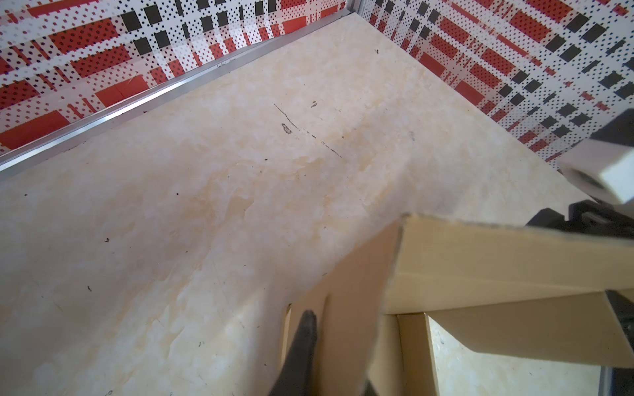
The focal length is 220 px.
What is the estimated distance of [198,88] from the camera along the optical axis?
365 millimetres

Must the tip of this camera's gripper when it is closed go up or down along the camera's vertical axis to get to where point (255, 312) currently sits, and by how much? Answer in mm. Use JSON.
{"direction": "down", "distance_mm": 73}

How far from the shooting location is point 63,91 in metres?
0.30

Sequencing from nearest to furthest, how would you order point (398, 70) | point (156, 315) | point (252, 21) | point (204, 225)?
point (156, 315), point (204, 225), point (252, 21), point (398, 70)

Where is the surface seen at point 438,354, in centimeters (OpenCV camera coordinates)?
(14.3, 18.3, 27.4)

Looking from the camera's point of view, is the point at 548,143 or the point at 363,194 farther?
the point at 548,143

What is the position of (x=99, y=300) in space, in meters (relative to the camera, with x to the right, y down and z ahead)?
(-0.229, 0.101, 0.230)

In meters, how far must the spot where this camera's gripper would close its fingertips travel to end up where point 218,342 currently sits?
0.20

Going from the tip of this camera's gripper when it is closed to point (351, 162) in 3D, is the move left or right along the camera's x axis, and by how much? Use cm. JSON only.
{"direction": "right", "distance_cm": 4.9}

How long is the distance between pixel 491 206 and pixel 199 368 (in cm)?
47.3

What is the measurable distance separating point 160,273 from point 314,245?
0.588ft

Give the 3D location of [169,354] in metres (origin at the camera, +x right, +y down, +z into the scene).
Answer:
(-0.153, 0.149, 0.224)

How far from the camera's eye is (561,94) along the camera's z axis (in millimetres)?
449

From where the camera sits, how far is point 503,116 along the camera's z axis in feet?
1.75

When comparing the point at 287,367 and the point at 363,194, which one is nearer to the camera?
the point at 287,367

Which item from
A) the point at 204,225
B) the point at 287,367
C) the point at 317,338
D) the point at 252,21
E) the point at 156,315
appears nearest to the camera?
the point at 287,367

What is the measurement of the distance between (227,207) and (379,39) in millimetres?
501

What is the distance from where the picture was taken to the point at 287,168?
337 mm

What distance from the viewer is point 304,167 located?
34.4 cm

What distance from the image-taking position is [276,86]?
401 millimetres

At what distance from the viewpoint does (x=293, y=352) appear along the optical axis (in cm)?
7.0

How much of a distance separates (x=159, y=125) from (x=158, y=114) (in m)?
0.02

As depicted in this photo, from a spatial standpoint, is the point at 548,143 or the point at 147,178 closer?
the point at 147,178

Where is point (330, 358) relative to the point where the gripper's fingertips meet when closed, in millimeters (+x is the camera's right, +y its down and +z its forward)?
(3, -3, -25)

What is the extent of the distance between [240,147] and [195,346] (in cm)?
23.8

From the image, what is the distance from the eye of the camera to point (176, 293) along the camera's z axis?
0.24m

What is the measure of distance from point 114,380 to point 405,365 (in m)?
0.29
